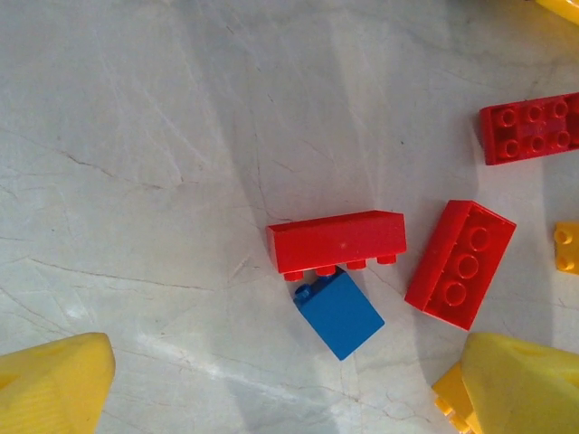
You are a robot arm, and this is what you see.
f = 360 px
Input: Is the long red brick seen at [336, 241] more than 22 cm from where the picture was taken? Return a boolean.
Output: false
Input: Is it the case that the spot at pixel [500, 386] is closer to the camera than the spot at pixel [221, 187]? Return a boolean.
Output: true
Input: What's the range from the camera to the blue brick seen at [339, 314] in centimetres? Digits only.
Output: 18.5
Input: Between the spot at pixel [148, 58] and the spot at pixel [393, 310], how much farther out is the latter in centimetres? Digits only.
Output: 3.3
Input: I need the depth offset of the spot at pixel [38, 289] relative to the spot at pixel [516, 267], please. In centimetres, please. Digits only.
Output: -4.6
